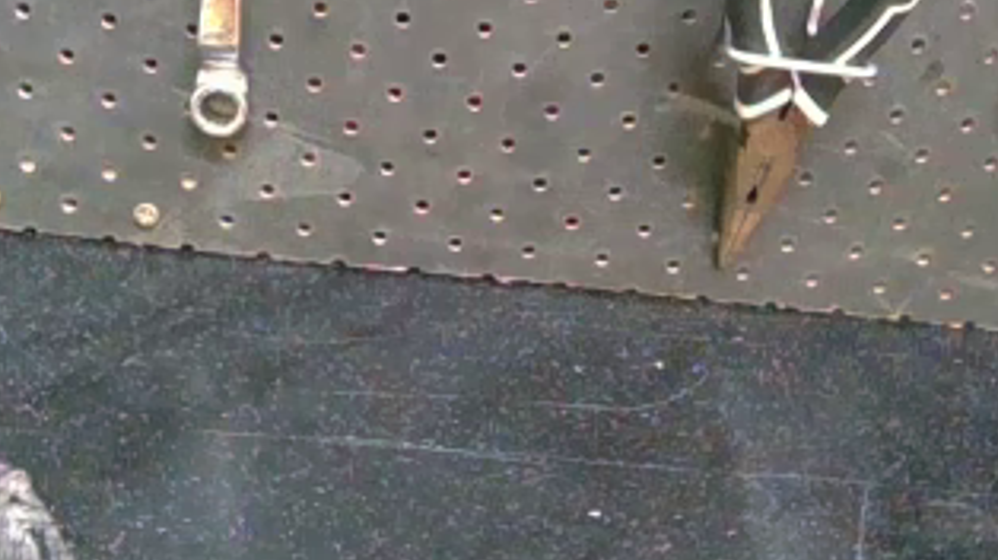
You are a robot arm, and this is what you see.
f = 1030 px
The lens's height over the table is 24.2 cm.
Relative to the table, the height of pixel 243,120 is 5.4 cm.
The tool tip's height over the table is 16.3 cm.
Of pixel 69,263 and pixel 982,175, pixel 69,263 is lower.
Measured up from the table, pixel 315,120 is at 5.6 cm.
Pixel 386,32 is 9.0 cm above the table.
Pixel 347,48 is 8.3 cm above the table.
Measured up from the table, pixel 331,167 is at 3.9 cm.
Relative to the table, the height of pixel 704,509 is 0.0 cm.
